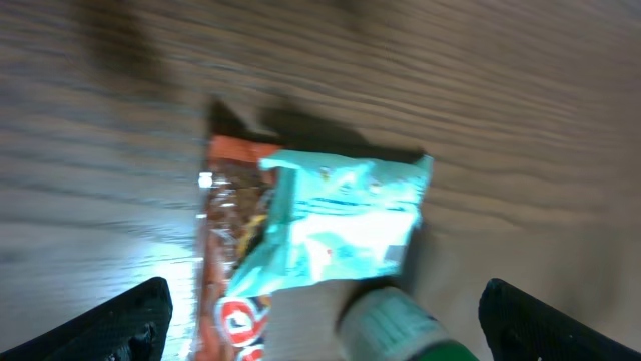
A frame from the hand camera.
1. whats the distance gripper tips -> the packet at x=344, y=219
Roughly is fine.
about 9 centimeters
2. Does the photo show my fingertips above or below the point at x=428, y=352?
above
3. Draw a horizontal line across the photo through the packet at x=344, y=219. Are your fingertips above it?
no
